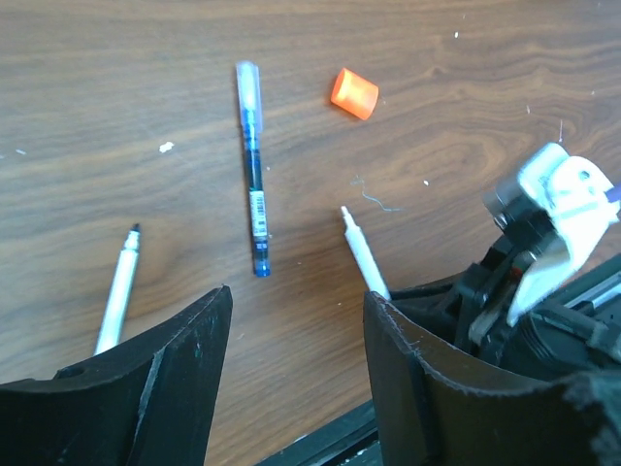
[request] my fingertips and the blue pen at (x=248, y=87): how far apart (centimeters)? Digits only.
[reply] 16.0
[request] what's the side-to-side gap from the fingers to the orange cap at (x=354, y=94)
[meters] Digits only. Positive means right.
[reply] +0.037
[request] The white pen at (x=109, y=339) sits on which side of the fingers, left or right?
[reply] left
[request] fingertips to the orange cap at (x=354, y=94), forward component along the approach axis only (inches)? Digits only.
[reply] 7.1
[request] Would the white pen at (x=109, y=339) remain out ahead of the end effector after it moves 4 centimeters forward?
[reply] No.
